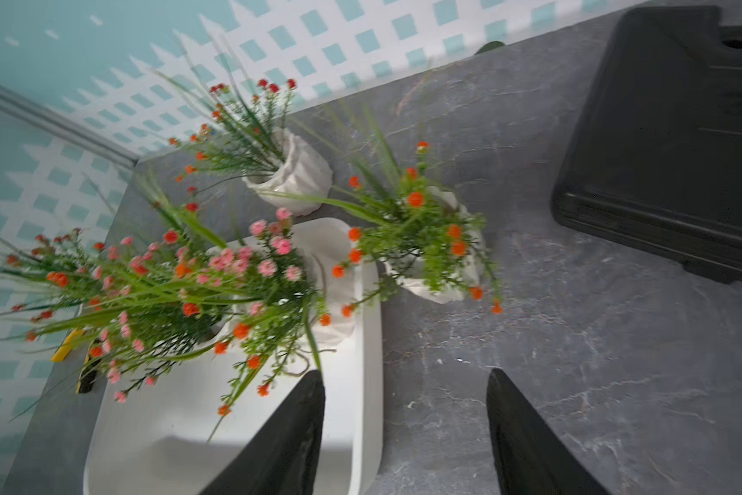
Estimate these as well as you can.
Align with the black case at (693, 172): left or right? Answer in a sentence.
The side of the gripper that the black case at (693, 172) is on is the right.
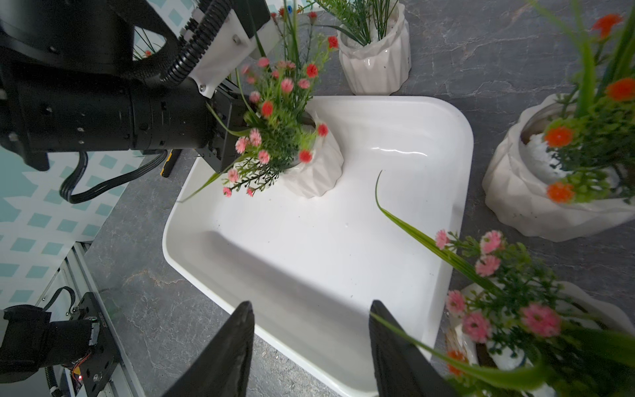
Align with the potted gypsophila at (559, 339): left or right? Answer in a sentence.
The side of the gripper that the potted gypsophila at (559, 339) is on is the right.
